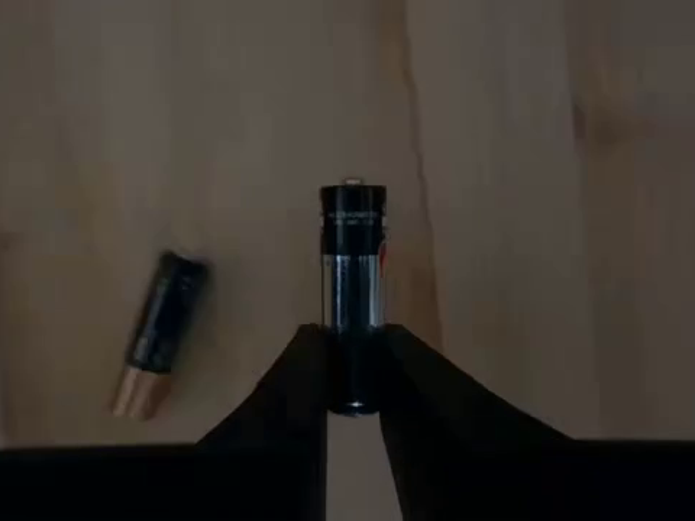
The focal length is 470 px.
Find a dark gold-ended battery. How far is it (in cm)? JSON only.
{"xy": [175, 288], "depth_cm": 13.7}
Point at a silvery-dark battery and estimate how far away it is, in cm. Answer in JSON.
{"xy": [354, 201], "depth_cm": 9.5}
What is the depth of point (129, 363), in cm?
14.0
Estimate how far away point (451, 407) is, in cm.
6.7
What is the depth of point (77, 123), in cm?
14.0
